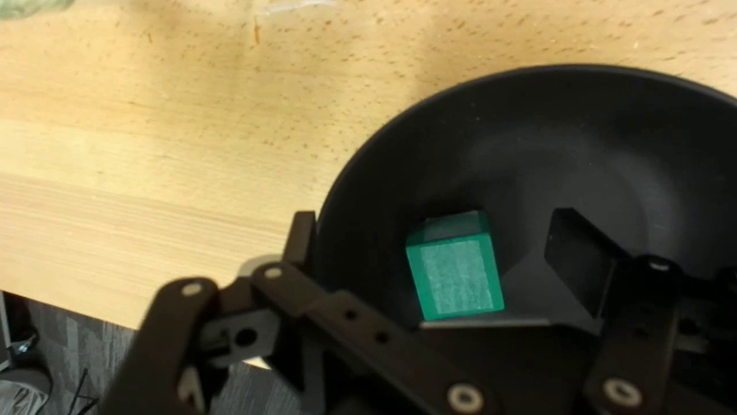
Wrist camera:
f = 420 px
distance from camera to the black bowl at (605, 140)?
A. 36.9 centimetres B. 17.0 centimetres
B. 17.0 centimetres
For a 6 centimetres opening, is the green block at (449, 248) narrow enough?
A. Yes B. No
A. Yes
I'd like to know the distance between the green block at (449, 248) and the black bowl at (605, 140).
A. 31.6 centimetres B. 7.6 centimetres C. 15.5 centimetres D. 64.3 centimetres
B. 7.6 centimetres
